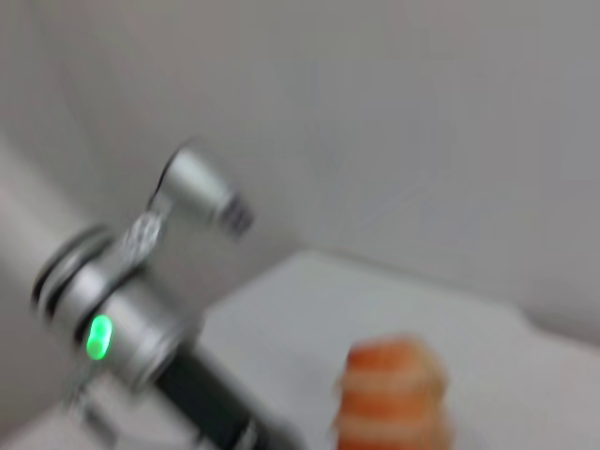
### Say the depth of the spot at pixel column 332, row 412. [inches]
23.2 inches.

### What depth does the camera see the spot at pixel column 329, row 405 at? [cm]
59.7 centimeters.

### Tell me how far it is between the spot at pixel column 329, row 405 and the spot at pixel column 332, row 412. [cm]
1.0 centimeters.

